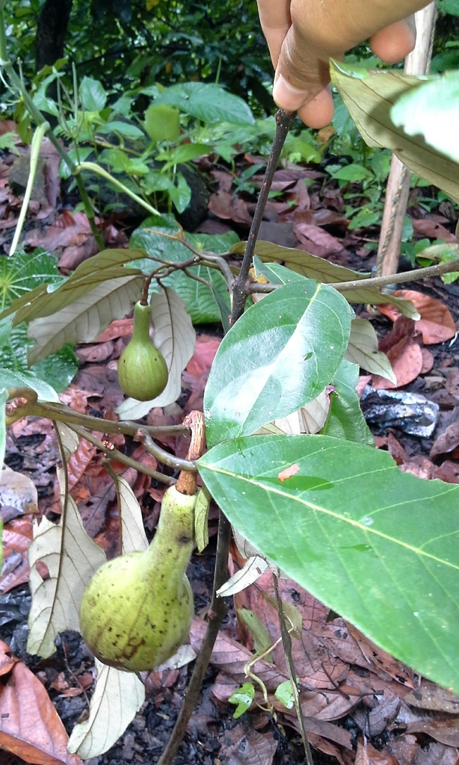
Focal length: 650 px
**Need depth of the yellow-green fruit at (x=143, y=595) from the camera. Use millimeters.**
313 millimeters from the camera.

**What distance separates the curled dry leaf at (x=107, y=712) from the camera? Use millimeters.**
About 406 millimeters.

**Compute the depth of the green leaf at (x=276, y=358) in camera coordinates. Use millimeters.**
Approximately 281 millimeters.

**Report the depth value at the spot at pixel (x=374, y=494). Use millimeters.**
That's 239 millimeters.

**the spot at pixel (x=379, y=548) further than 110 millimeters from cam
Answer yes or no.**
Yes.

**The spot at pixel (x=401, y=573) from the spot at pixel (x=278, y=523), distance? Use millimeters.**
Around 45 millimeters.

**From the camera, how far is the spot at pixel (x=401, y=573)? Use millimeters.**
Close to 221 millimeters.

